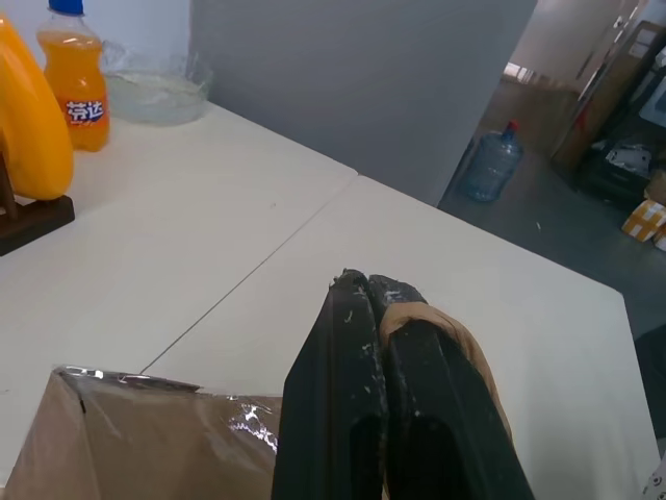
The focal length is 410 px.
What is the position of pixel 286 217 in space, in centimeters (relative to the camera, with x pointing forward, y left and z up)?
(48.5, 5.6, 4.1)

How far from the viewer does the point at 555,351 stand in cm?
41.6

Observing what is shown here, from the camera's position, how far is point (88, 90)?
442mm

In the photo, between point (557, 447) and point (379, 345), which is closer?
point (379, 345)

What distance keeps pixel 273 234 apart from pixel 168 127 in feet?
0.885

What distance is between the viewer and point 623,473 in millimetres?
326

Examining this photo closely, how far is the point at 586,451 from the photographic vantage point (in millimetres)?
332

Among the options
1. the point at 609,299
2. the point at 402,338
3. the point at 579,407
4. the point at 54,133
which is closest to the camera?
the point at 402,338

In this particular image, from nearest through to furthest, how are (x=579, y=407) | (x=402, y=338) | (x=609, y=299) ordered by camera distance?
(x=402, y=338), (x=579, y=407), (x=609, y=299)

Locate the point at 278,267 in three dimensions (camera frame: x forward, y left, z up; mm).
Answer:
(414, 56, -16)

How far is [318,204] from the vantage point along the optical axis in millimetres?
525

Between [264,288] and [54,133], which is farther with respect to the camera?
[264,288]

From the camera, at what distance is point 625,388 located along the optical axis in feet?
1.314

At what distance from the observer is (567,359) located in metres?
0.411

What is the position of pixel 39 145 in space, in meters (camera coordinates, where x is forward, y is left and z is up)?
(0.289, 0.211, 0.076)

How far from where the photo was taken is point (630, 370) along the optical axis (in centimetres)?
42.1

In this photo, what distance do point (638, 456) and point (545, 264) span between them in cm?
25.4

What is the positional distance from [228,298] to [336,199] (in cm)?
23.2

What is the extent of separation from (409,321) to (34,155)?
336 mm

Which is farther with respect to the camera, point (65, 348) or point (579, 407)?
point (579, 407)

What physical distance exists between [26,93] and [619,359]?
1.887 feet

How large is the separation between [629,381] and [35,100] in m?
0.565

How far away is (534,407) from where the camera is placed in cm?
35.3
